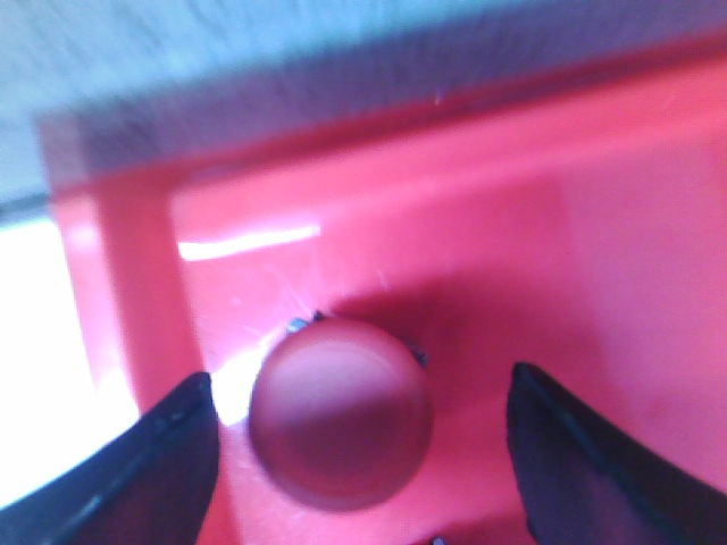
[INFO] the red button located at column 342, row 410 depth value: 0.116 m
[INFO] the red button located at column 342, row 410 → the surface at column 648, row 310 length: 0.125 m
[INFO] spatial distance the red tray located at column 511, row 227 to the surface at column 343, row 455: 0.108 m
